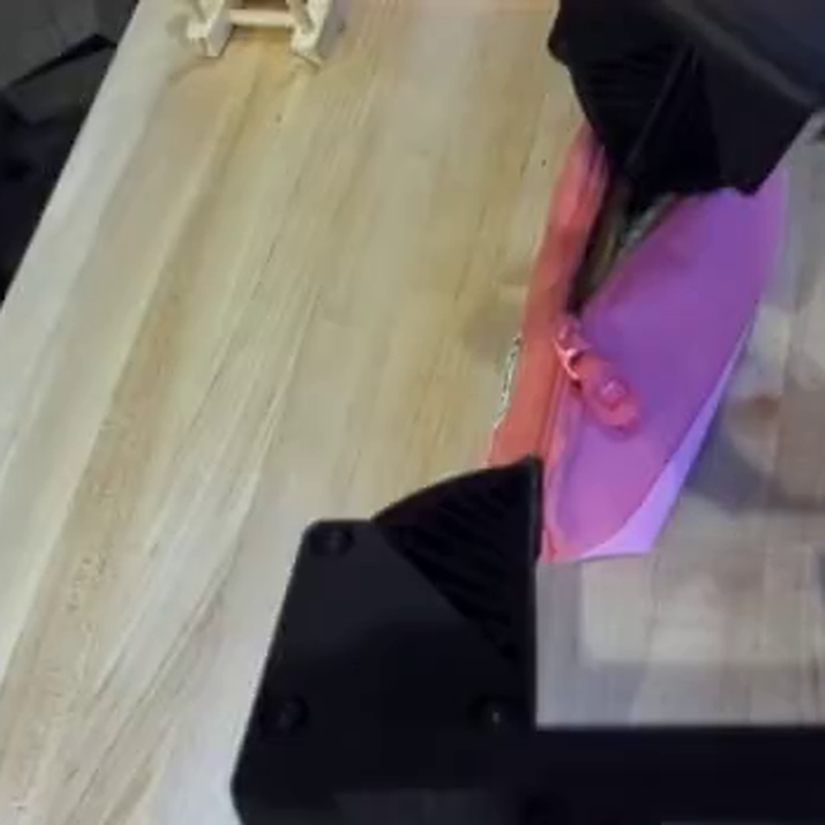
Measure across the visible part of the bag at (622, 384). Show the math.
Physical span ≈ 13.6 cm
Edges: (576, 560), (669, 211)
Span in pixels = √((669 − 576)² + (560 − 211)²) = 361 px
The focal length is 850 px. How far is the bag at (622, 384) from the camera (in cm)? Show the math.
Distance = focal length × physical span / span in pixels = 850 × 13.6 / 361 = 32.0 cm
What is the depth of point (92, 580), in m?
0.391
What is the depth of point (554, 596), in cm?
35.4
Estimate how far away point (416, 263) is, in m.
0.424
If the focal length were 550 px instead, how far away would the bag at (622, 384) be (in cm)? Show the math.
Distance = focal length × physical span / span in pixels = 550 × 13.6 / 361 = 20.7 cm
